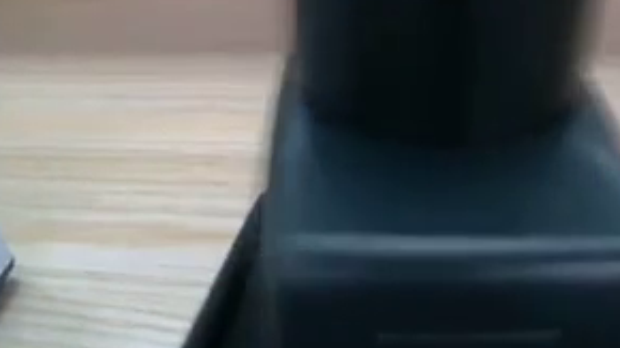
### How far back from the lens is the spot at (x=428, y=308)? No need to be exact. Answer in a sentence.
Judging by eye, the spot at (x=428, y=308) is 6 centimeters from the camera.

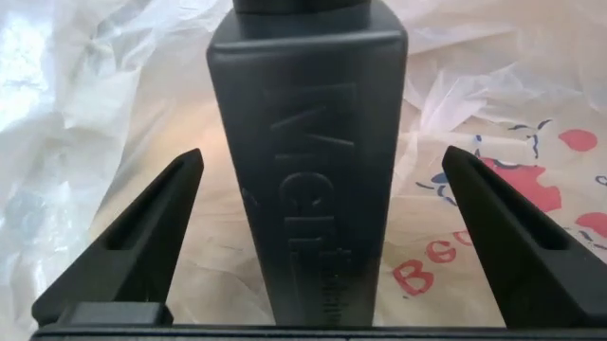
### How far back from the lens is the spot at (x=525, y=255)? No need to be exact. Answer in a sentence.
Judging by eye, the spot at (x=525, y=255) is 8 centimeters from the camera.

